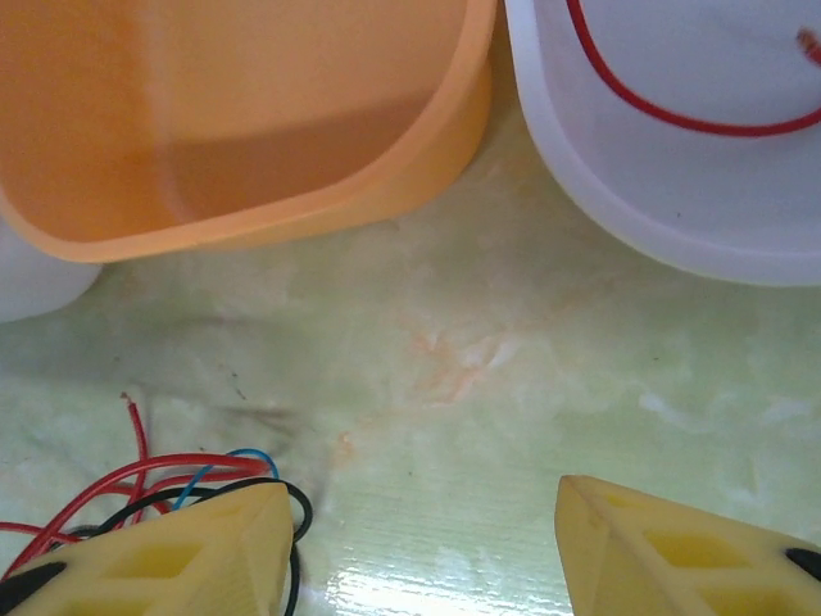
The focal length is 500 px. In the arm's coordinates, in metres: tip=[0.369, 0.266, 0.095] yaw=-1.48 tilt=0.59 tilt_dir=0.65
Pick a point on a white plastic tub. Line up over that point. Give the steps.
White plastic tub: pixel (716, 205)
Going straight down, the gripper lands at: (501, 428)
Offset right in the image ≈ 0.066 m
Offset up in the image ≈ 0.067 m
Image right, in the arm's axes = (cos(yaw), sin(yaw)) = (cos(-1.48), sin(-1.48)) = (0.091, -0.996)
Image up, in the arm's axes = (-sin(yaw), cos(yaw)) = (0.996, 0.091)
Move = offset right × image right + offset up × image up = 0.066 × (0.091, -0.996) + 0.067 × (0.996, 0.091) = (0.073, -0.060) m
Goal = tip + move = (0.369, 0.266) + (0.073, -0.060) = (0.442, 0.206) m
Length of the move = √(0.073² + (-0.060)²) = 0.094 m
Lined up already (within 0.02 m)? 0.094 ≥ 0.02, so no
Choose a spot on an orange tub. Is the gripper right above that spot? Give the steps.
Orange tub: pixel (169, 125)
Going straight down, the gripper lands at: (501, 428)
Offset right in the image ≈ -0.131 m
Offset up in the image ≈ 0.122 m
Image right, in the arm's axes = (cos(yaw), sin(yaw)) = (cos(-1.48), sin(-1.48)) = (0.091, -0.996)
Image up, in the arm's axes = (-sin(yaw), cos(yaw)) = (0.996, 0.091)
Move = offset right × image right + offset up × image up = -0.131 × (0.091, -0.996) + 0.122 × (0.996, 0.091) = (0.110, 0.142) m
Goal = tip + move = (0.369, 0.266) + (0.110, 0.142) = (0.479, 0.408) m
Length of the move = √(0.110² + 0.142²) = 0.180 m
Lined up (within 0.02 m)? 0.180 ≥ 0.02, so no
